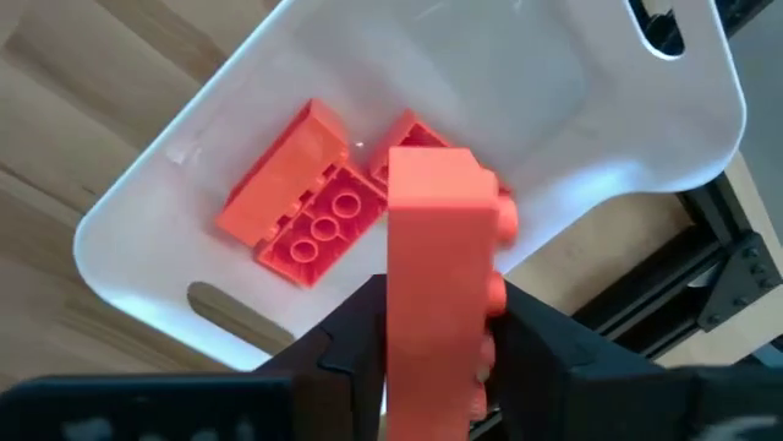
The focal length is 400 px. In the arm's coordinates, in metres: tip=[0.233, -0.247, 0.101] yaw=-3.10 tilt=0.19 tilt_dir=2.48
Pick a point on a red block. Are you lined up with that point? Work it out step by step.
Red block: at (438, 263)
Where the gripper would land: (437, 288)
Error right in the picture ≈ -0.007 m
Error up in the picture ≈ 0.025 m
Picture right, in the arm's axes = (cos(yaw), sin(yaw)) = (cos(-3.10), sin(-3.10)) = (-0.999, -0.042)
Picture up, in the arm's axes = (-sin(yaw), cos(yaw)) = (0.042, -0.999)
Move = error right × picture right + error up × picture up = -0.007 × (-0.999, -0.042) + 0.025 × (0.042, -0.999) = (0.008, -0.025) m
New position = tip + move = (0.233, -0.247) + (0.008, -0.025) = (0.241, -0.272) m
Distance to move = √(0.008² + (-0.025)²) = 0.026 m
Lined up (within 0.02 m)? 0.026 ≥ 0.02, so no
